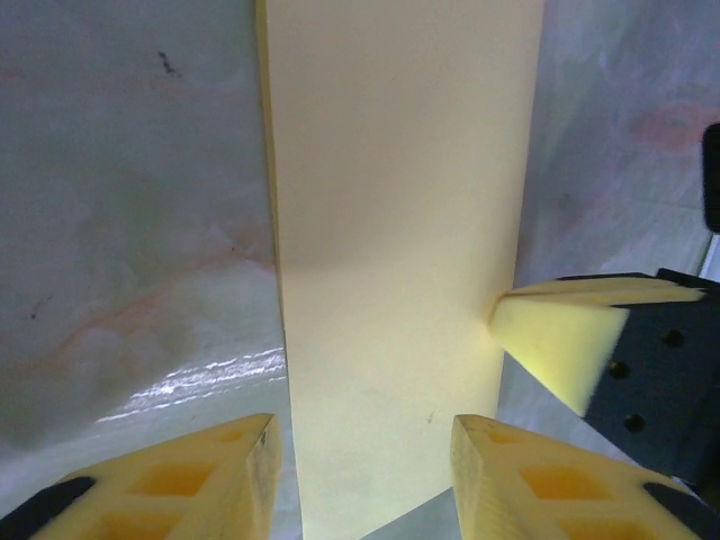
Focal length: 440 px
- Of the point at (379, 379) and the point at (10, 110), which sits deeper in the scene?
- The point at (379, 379)
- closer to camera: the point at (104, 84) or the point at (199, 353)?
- The point at (104, 84)
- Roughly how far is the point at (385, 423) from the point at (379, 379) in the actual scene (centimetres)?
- 2.0 cm
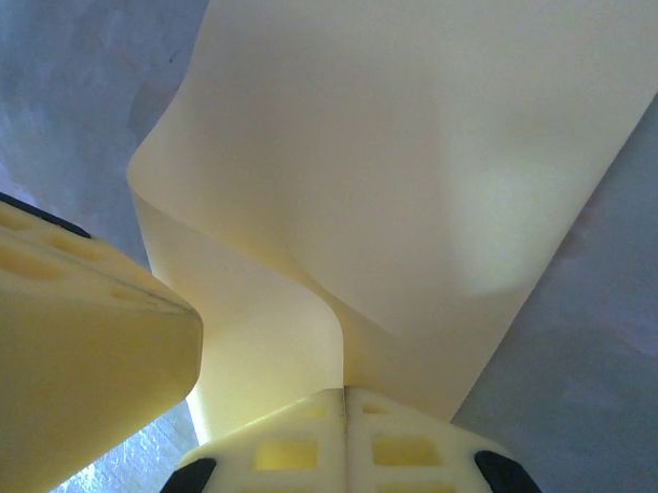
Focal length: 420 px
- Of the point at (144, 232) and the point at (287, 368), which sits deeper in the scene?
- The point at (144, 232)
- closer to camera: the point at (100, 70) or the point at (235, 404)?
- The point at (235, 404)
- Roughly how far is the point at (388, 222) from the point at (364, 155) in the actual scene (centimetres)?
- 1.5 cm
